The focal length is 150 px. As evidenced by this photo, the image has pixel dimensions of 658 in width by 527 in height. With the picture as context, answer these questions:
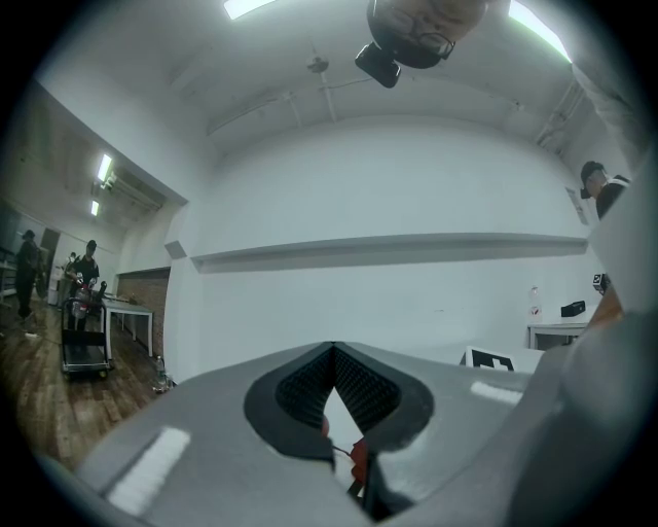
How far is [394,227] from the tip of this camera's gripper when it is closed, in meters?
0.940

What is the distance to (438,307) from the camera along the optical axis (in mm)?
872

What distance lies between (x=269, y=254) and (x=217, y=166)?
5.253ft

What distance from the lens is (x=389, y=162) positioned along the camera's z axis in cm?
105.7

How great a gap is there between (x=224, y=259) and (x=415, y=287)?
5.403 ft

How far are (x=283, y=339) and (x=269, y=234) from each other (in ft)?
2.549

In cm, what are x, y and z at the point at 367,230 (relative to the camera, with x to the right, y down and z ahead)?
(23.6, -20.9, 95.1)

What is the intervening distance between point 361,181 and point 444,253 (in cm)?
79.3

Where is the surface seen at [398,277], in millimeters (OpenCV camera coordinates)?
(454, 95, 980)

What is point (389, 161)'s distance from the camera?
1.059 m

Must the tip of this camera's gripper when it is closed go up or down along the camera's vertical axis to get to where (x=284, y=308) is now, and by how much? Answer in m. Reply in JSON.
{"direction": "down", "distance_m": 0.279}

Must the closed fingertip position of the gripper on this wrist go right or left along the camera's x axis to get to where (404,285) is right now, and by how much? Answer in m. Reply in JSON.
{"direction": "right", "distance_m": 0.482}

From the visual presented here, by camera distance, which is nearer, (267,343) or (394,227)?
(394,227)

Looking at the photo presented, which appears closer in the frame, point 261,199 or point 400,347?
point 400,347

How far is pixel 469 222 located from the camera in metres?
0.815

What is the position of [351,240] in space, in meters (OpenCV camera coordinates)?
(0.137, -0.148, 0.994)

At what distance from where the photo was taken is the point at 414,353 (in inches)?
32.69

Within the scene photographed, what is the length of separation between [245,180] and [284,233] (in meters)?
0.869

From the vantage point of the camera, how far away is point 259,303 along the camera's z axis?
1.143 meters

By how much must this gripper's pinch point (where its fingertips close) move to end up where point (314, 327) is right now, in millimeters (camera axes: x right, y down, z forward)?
(-117, 388, 897)

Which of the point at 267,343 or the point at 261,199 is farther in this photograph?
the point at 261,199

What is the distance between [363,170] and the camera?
1.080m

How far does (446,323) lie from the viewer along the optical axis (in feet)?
2.725

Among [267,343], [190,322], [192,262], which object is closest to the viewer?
[267,343]

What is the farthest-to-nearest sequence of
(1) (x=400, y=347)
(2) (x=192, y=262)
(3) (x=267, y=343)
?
(2) (x=192, y=262) → (3) (x=267, y=343) → (1) (x=400, y=347)

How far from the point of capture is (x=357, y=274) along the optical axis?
1.043 m

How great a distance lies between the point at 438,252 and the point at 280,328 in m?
1.256
